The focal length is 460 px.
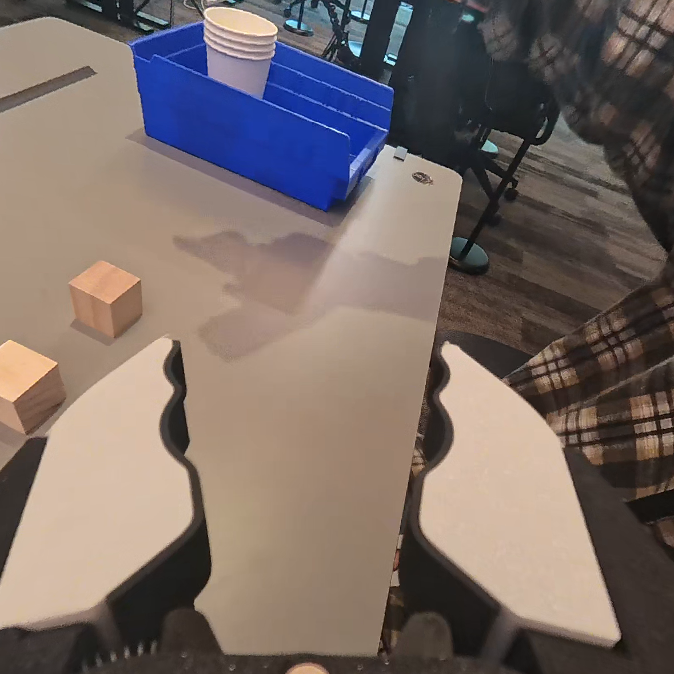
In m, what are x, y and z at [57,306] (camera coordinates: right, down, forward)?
(-0.238, -0.023, 0.382)

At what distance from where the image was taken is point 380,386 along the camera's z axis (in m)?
0.42

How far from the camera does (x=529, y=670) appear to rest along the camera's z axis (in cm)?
5.6

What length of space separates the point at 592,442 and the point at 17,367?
44.1 centimetres

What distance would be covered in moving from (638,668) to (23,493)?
0.09 metres

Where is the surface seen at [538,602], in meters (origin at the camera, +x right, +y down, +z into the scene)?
(0.027, 0.036, 0.061)

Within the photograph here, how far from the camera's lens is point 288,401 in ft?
1.24

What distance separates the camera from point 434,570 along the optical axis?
0.07 m

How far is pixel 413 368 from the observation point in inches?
17.66

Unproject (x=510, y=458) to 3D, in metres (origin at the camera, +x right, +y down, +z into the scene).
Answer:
(0.032, 0.023, 0.086)

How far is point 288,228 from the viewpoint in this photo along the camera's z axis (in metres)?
0.56

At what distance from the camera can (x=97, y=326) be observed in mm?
373

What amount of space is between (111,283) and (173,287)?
0.245 feet

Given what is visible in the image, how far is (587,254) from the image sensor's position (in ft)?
8.21

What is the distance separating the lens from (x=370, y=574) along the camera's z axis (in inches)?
11.63
